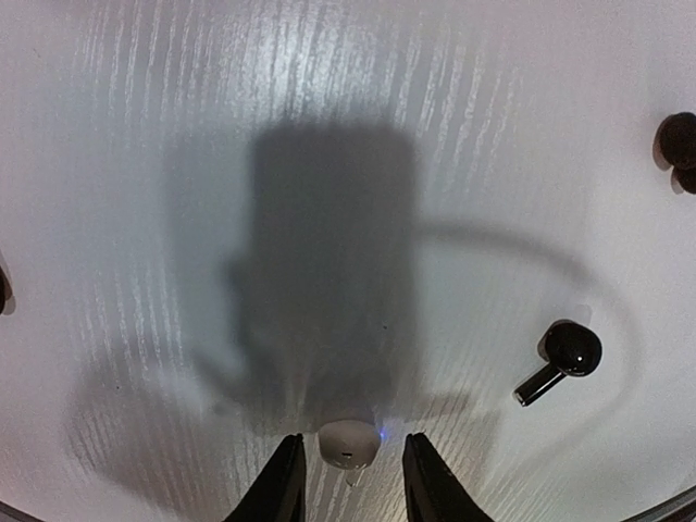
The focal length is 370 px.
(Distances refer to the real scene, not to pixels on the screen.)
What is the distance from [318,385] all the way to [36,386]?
0.097 meters

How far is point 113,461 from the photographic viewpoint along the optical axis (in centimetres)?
10.1

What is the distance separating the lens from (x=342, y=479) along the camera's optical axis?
111 millimetres

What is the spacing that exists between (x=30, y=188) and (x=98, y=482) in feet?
0.369

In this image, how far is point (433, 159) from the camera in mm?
80

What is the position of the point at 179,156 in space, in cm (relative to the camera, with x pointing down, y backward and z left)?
(-2.3, -7.4, 3.7)

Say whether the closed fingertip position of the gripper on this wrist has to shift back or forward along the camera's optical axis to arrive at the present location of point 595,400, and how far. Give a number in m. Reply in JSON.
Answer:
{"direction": "forward", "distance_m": 0.022}

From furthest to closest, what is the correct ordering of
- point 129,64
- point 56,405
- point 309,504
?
point 309,504 → point 56,405 → point 129,64

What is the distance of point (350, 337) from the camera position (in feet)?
0.302

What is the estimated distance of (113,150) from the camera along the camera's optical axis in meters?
0.071

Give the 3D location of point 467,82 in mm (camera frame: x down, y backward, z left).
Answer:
(-40, -75, -27)

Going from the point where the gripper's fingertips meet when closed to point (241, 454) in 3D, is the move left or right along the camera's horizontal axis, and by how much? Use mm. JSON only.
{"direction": "left", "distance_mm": 35}

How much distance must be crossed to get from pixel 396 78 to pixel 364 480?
12.1 centimetres

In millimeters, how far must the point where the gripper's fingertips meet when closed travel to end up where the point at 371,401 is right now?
15

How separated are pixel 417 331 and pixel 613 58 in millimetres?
96

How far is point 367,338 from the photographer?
0.304 feet

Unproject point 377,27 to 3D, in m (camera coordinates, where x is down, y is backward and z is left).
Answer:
(-0.050, -0.069, -0.006)

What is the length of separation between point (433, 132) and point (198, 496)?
0.140 m

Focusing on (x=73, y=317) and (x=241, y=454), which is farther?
(x=241, y=454)

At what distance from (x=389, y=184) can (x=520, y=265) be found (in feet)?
0.137

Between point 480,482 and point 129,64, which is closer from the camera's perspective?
point 129,64

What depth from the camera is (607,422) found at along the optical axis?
0.122m

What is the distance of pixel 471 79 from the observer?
75 mm

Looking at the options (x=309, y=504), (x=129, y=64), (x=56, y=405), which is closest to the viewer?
(x=129, y=64)

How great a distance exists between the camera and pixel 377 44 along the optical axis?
7.1 cm

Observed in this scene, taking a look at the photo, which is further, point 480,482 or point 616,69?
point 480,482

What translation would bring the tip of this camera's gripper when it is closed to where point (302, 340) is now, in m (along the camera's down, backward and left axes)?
(-0.032, 0.002, 0.013)
